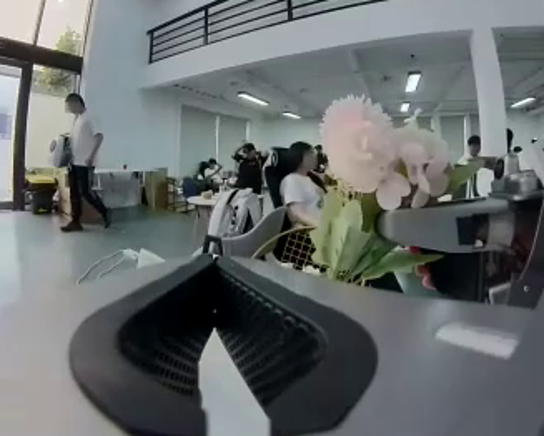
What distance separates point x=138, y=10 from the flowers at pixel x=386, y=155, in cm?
About 604cm
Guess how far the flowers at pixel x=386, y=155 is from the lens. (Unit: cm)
About 17cm
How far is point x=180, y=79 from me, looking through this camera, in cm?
About 375cm
